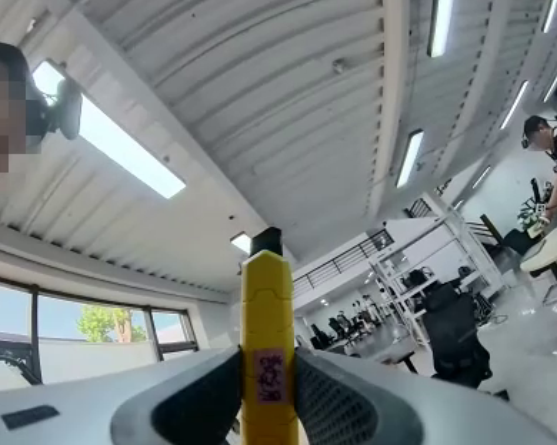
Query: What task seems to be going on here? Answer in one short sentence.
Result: The gripper seems to be holding up a yellow object with a black tip.
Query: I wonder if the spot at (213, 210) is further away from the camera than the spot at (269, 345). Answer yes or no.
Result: Yes.
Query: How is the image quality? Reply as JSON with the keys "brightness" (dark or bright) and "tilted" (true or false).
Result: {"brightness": "bright", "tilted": true}
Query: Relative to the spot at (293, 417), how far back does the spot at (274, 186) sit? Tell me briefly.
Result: Approximately 2.67 meters.
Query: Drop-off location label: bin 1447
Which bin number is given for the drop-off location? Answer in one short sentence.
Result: The drop-off location is bin 1447.
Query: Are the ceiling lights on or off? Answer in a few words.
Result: They are on.
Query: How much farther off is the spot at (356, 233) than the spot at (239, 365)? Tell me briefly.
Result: by 5.09 meters
